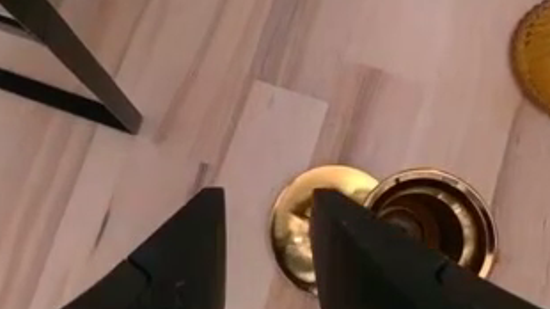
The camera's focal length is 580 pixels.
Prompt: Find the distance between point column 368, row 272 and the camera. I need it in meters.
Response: 0.078 meters.

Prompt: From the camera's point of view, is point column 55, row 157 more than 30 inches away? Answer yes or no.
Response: No.

